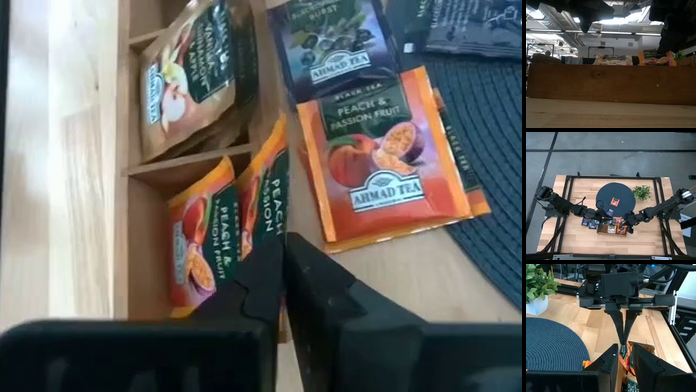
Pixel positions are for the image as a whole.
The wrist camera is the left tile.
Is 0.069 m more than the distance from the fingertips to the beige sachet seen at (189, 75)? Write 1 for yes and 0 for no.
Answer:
0
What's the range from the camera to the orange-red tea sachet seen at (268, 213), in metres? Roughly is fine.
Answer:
0.13
